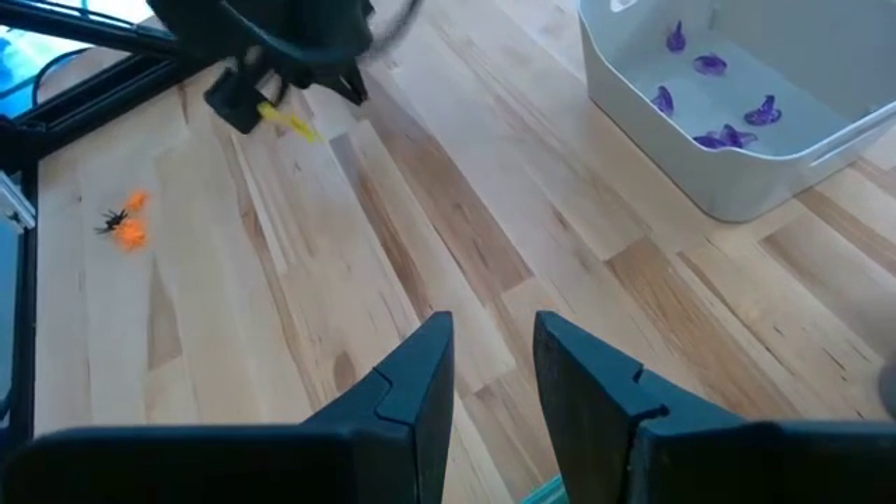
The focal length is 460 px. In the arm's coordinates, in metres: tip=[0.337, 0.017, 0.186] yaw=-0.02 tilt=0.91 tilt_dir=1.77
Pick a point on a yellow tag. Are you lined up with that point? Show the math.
Yellow tag: at (297, 123)
Where the gripper would land, going straight down: (558, 439)
Offset right in the image ≈ -0.228 m
Offset up in the image ≈ 0.301 m
Image right, in the arm's axes = (cos(yaw), sin(yaw)) = (cos(-0.02), sin(-0.02)) = (1.000, -0.020)
Image up, in the arm's axes = (-sin(yaw), cos(yaw)) = (0.020, 1.000)
Move = offset right · image right + offset up · image up = -0.228 · (1.000, -0.020) + 0.301 · (0.020, 1.000) = (-0.222, 0.306) m
Target = tip + move = (0.337, 0.017) + (-0.222, 0.306) = (0.115, 0.323) m
Distance to move = √((-0.222)² + 0.306²) = 0.378 m
Lined up (within 0.02 m)? 0.378 ≥ 0.02, so no
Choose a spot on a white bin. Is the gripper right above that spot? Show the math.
White bin: at (807, 49)
Where the gripper would land, going straight down: (558, 439)
Offset right in the image ≈ 0.208 m
Offset up in the image ≈ 0.255 m
Image right, in the arm's axes = (cos(yaw), sin(yaw)) = (cos(-0.02), sin(-0.02)) = (1.000, -0.020)
Image up, in the arm's axes = (-sin(yaw), cos(yaw)) = (0.020, 1.000)
Move = offset right · image right + offset up · image up = 0.208 · (1.000, -0.020) + 0.255 · (0.020, 1.000) = (0.213, 0.251) m
Target = tip + move = (0.337, 0.017) + (0.213, 0.251) = (0.550, 0.268) m
Distance to move = √(0.213² + 0.251²) = 0.329 m
Lined up (within 0.02 m)? 0.329 ≥ 0.02, so no
